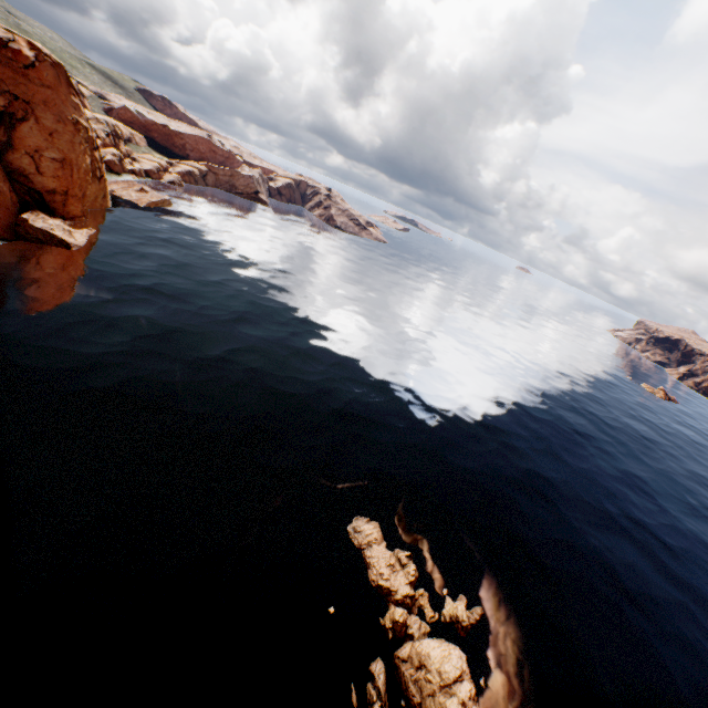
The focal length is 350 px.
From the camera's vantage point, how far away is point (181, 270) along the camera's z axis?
5025 centimetres

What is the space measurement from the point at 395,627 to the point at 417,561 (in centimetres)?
537

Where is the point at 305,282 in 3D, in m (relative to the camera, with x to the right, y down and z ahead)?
(-8.97, -13.30, 66.00)

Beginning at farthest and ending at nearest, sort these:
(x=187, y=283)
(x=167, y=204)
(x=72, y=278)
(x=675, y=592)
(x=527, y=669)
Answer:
1. (x=167, y=204)
2. (x=187, y=283)
3. (x=72, y=278)
4. (x=675, y=592)
5. (x=527, y=669)

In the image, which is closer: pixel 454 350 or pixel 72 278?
pixel 72 278

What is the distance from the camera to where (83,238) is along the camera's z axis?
47062 mm

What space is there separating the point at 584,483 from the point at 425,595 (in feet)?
97.2

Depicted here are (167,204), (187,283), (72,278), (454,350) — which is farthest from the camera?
(167,204)

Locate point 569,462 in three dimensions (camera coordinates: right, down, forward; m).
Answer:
(26.97, 13.66, 44.38)

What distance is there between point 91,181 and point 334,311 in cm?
4039

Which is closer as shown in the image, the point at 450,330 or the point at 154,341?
the point at 154,341

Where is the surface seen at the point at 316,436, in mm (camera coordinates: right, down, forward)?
(-3271, 7275, 31250)

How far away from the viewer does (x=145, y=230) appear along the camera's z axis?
5806 cm

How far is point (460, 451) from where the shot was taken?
37531 mm

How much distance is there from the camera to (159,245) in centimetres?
5522

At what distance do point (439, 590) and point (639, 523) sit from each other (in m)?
30.0

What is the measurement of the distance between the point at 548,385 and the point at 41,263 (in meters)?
78.3

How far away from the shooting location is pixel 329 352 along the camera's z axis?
4559 centimetres

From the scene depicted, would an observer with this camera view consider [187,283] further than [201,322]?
Yes

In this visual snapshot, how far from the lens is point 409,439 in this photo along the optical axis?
35969 mm

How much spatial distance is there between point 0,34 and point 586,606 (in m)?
80.7

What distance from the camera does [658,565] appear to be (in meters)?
33.6

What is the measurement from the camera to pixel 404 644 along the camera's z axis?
19156 millimetres
